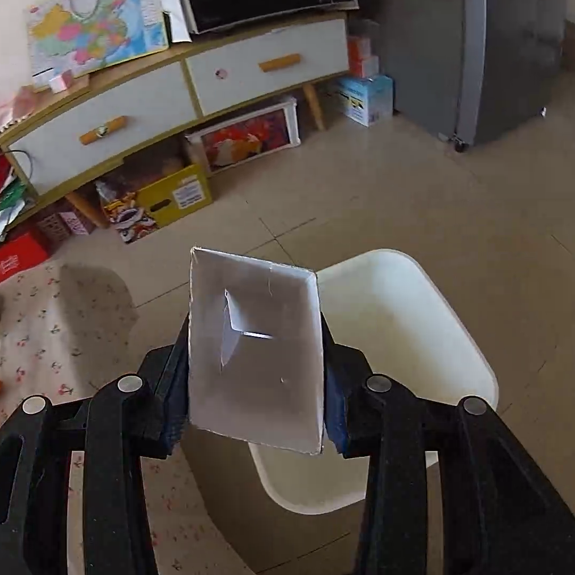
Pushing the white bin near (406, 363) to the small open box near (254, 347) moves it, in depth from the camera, closer
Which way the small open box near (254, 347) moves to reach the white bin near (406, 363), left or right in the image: right.
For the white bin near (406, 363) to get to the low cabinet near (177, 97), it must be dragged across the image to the left.
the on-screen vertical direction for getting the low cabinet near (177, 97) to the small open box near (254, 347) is down
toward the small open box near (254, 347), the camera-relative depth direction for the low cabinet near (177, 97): closer
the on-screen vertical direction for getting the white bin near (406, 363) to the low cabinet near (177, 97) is up
